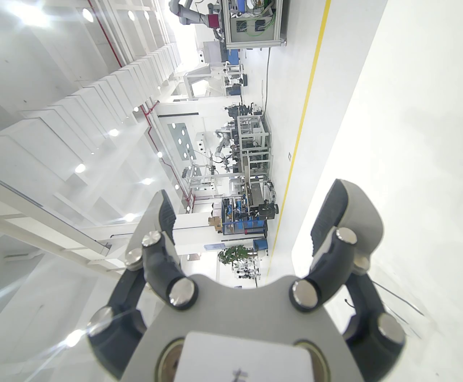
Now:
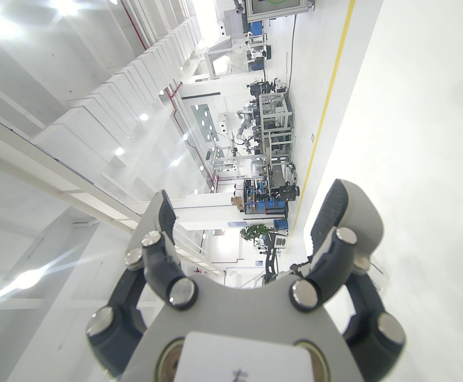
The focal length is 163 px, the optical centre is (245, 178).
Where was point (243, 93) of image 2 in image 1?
[222, 115]
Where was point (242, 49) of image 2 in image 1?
[220, 75]
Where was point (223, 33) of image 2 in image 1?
[202, 60]
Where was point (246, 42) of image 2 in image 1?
[224, 70]
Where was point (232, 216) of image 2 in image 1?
[209, 238]
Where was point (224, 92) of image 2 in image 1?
[202, 113]
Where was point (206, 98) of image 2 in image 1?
[184, 118]
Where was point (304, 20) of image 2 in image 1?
[277, 53]
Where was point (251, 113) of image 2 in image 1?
[229, 132]
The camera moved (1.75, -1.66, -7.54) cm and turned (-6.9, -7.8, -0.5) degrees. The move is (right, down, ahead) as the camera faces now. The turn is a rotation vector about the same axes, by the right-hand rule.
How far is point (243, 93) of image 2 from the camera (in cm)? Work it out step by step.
Match in image 1: (222, 115)
Lens distortion: small
Without the rotation = (222, 115) rotated by (6.9, 7.8, 0.5) degrees = (244, 92)
Parallax in x = 244 - 243 = 1 px, too small to triangulate
Estimated depth ≈ 598.8 cm
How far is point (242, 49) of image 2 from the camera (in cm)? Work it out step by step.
Match in image 1: (220, 75)
Lens distortion: small
Without the rotation = (220, 75) rotated by (6.9, 7.8, 0.5) degrees = (242, 46)
Parallax in y = 46 - 49 = -3 px, too small to triangulate
Estimated depth ≈ 565.5 cm
